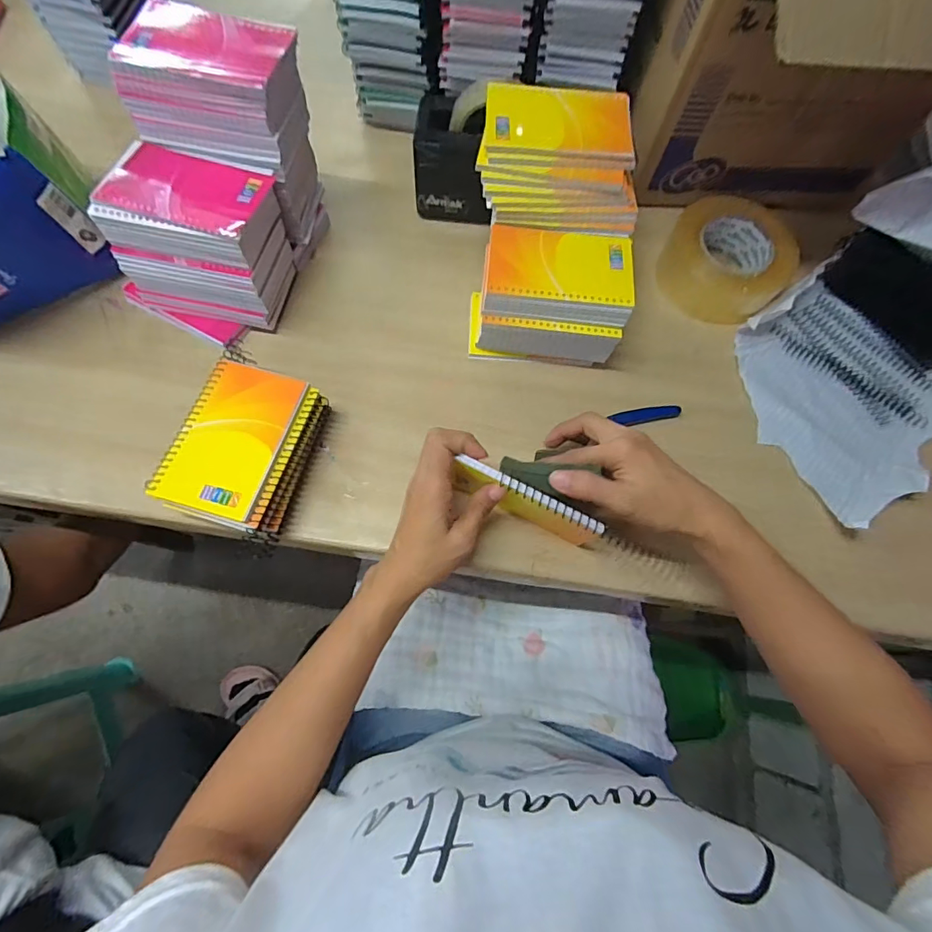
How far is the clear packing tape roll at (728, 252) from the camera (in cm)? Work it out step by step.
Edge pixels: (657, 262), (800, 262)
Actual size ≈ 15.4 cm
Size in the image = 800 - 657 = 143 px
Focal length ≈ 470 px
Distance = focal length * actual size / size in the image = 470 * 15.4 / 143 = 50.6 cm
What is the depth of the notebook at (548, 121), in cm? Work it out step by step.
Edge pixels: (486, 117), (632, 132)
Actual size ≈ 13.5 cm
Size in the image = sqrt((632 - 486)^2 + (132 - 117)^2) = 147 px
Distance = focal length * actual size / size in the image = 470 * 13.5 / 147 = 43.2 cm
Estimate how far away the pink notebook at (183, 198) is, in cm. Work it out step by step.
Edge pixels: (93, 192), (280, 213)
Actual size ≈ 16.3 cm
Size in the image = sqrt((280 - 93)^2 + (213 - 192)^2) = 188 px
Distance = focal length * actual size / size in the image = 470 * 16.3 / 188 = 40.8 cm
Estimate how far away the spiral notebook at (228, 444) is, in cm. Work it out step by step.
Edge pixels: (256, 367), (199, 515)
Actual size ≈ 13.2 cm
Size in the image = sqrt((256 - 199)^2 + (515 - 367)^2) = 159 px
Distance = focal length * actual size / size in the image = 470 * 13.2 / 159 = 39.0 cm
